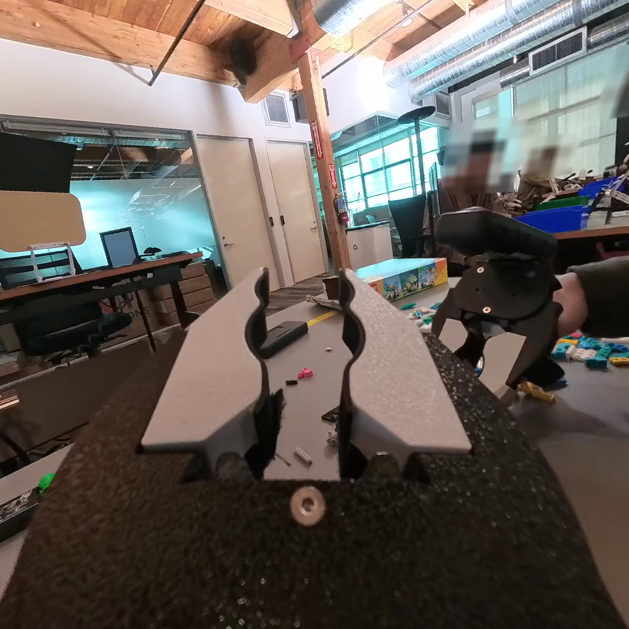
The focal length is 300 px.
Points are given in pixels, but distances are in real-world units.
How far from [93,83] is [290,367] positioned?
4.269m

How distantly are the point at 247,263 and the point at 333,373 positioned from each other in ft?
14.335

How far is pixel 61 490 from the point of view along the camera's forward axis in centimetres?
5.5

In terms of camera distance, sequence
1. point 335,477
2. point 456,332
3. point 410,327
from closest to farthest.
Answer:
point 410,327 → point 335,477 → point 456,332

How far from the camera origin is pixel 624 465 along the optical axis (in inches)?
8.44

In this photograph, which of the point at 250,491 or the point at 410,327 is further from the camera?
the point at 410,327

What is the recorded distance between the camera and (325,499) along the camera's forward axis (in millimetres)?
53

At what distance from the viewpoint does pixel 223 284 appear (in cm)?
438.1

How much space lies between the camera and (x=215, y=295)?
4.352 metres

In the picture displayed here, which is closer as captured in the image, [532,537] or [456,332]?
[532,537]

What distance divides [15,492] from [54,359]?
2015mm

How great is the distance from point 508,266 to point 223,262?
4.293 m

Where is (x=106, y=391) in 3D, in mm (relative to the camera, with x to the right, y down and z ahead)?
(-333, 120, 468)

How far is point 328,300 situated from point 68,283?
131.0 centimetres

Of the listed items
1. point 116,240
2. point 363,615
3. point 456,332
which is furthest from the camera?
point 116,240

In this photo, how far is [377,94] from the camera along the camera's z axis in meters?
4.424

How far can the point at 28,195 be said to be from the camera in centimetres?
114.4

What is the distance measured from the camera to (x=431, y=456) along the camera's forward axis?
2.50 inches

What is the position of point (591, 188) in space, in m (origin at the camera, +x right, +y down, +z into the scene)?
(2.085, -0.964, 2.258)

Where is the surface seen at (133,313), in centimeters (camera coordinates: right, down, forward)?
(-223.6, -3.0, 356.4)

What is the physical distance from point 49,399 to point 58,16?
429.8cm

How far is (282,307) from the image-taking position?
3742mm

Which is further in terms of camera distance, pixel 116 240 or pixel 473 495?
pixel 116 240
